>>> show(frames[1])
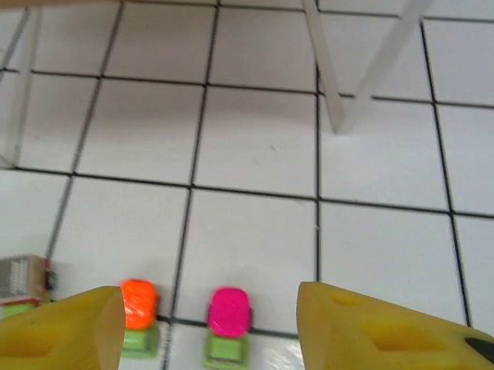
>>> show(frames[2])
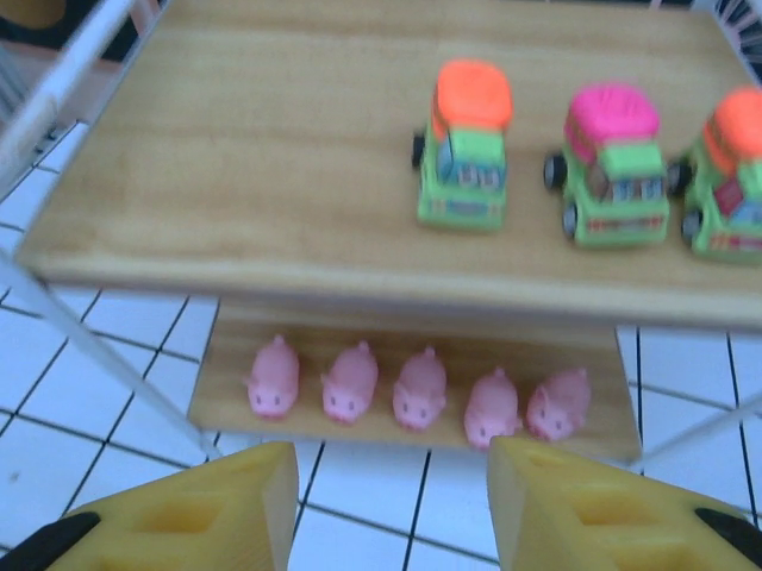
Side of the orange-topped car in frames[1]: left.
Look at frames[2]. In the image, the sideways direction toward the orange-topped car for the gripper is right.
